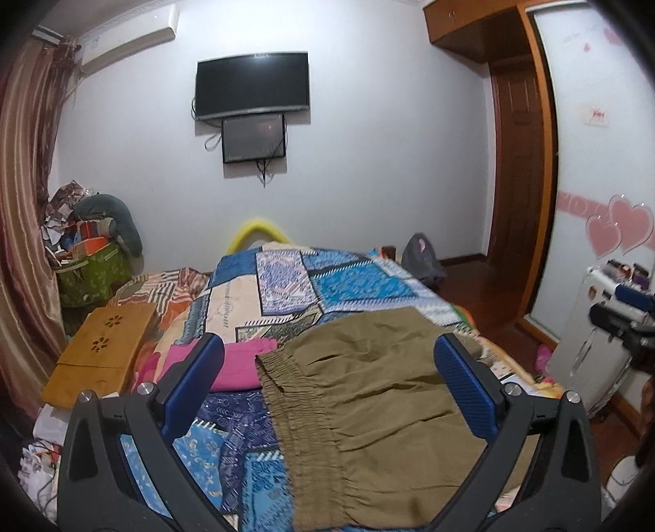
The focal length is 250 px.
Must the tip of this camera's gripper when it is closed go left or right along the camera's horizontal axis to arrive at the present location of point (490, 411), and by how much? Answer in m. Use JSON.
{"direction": "right", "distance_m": 0.054}

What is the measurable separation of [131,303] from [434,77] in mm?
2516

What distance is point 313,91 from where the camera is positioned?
1.399 m

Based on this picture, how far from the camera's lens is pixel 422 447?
213 mm

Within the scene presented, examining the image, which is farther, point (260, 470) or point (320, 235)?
point (320, 235)

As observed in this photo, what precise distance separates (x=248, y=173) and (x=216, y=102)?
536 mm

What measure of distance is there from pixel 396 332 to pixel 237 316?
0.427m

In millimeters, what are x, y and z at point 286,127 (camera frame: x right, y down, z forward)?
(-275, -901, 1454)

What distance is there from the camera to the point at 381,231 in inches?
74.85

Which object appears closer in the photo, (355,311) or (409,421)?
(409,421)

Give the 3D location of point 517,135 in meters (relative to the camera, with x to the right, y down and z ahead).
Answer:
(1.642, -1.130, 1.517)

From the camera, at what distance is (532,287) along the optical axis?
1107 millimetres

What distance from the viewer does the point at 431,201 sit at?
192.3 cm

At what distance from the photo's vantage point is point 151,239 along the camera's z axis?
4.767 feet

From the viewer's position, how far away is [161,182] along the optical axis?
1.353m

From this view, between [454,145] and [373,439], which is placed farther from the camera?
[454,145]

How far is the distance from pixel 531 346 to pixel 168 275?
2.018 meters

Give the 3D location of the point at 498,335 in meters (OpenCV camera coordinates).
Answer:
(1.034, 0.427, 1.239)

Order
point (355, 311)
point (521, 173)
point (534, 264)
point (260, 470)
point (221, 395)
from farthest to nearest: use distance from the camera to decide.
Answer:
point (521, 173), point (534, 264), point (355, 311), point (221, 395), point (260, 470)

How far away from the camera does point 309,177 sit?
161.6 cm

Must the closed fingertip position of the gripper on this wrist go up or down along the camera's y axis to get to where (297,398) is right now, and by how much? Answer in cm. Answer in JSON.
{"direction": "down", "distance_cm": 16.0}

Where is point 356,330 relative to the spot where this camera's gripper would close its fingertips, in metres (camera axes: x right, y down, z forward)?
(0.057, 0.100, 0.374)

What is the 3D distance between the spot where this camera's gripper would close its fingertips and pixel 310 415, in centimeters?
24.5

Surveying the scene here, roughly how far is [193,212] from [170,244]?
28.9cm

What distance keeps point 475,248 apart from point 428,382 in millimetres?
2339

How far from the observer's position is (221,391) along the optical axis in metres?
0.404

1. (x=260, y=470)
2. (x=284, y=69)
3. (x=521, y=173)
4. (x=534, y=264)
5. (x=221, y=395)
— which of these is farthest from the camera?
(x=521, y=173)
